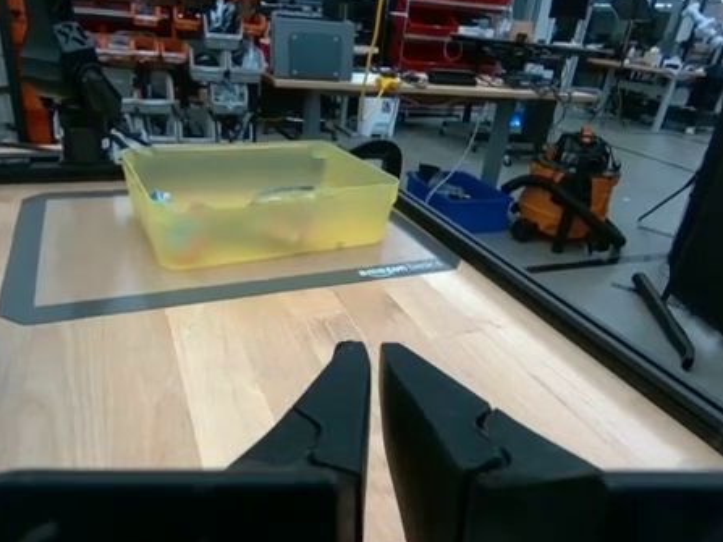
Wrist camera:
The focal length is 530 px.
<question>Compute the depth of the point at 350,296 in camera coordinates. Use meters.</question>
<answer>It's 0.459 meters away.</answer>
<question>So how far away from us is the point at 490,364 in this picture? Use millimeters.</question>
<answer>Maybe 395 millimeters.</answer>
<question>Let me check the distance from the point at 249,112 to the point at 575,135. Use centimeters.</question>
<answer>Estimated: 163.6 centimeters.</answer>
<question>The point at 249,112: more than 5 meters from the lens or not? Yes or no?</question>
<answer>no</answer>
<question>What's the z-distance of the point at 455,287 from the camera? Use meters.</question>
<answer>0.501 meters, roughly.</answer>
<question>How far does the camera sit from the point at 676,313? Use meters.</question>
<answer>Maybe 2.424 meters.</answer>
